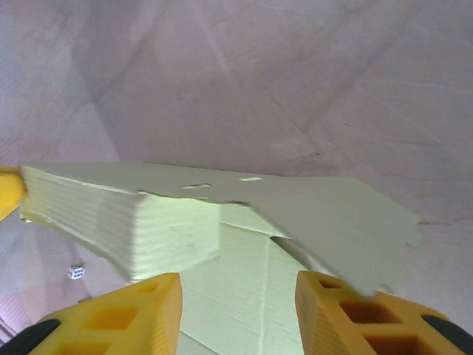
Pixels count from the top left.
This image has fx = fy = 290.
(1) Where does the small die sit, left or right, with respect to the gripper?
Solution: left
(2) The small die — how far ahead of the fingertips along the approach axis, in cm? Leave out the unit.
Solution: 19.0
